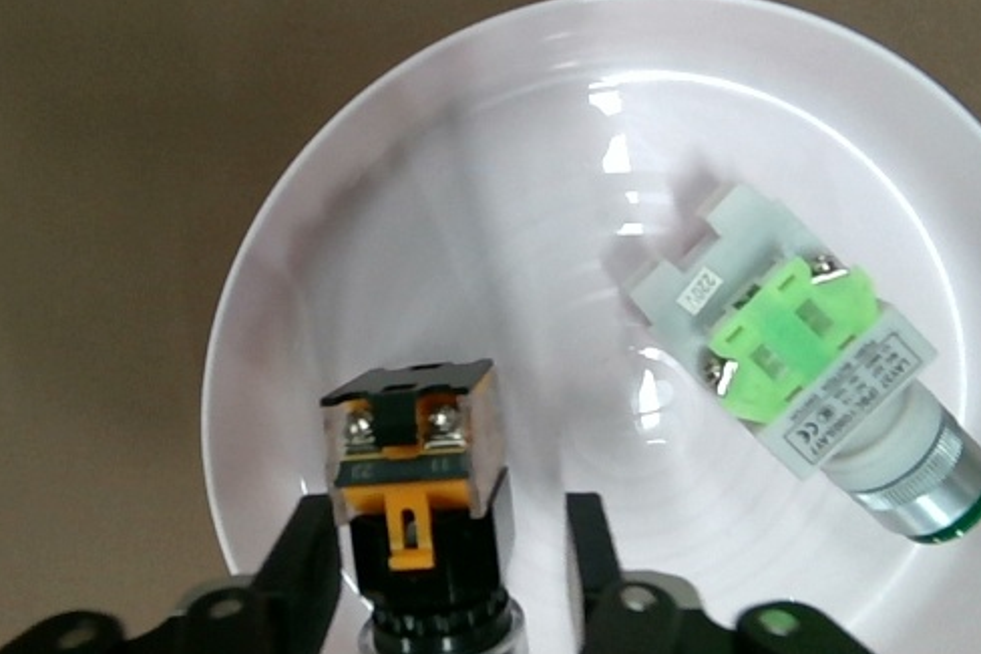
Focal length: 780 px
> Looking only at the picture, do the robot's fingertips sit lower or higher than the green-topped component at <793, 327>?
lower
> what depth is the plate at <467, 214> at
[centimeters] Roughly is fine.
17 cm
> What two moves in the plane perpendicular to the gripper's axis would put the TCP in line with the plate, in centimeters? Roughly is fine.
right by 0 cm / up by 7 cm
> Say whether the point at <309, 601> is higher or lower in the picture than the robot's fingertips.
lower
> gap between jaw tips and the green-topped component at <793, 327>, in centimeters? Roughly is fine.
8 cm
